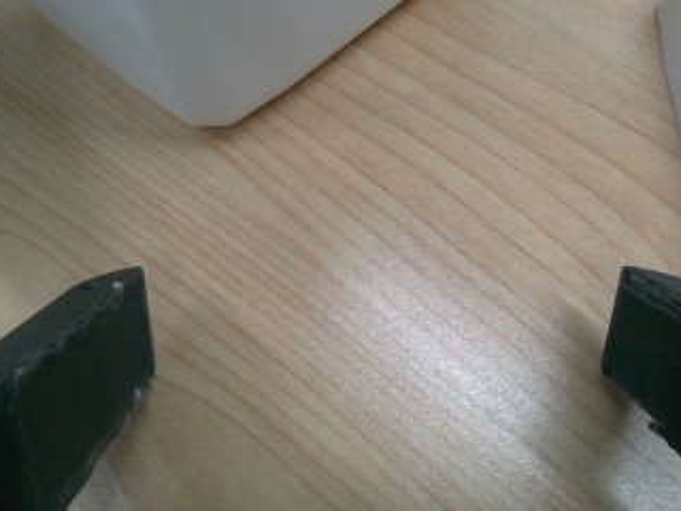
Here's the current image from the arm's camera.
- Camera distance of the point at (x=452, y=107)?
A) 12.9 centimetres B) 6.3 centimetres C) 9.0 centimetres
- A
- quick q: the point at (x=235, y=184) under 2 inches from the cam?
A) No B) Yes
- A
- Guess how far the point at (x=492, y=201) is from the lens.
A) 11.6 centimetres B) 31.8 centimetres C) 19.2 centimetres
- A
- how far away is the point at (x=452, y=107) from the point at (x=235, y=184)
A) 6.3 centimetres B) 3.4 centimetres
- A
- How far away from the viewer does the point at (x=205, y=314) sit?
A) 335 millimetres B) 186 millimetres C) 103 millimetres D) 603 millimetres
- C
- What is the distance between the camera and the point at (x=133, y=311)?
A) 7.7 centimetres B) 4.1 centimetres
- A
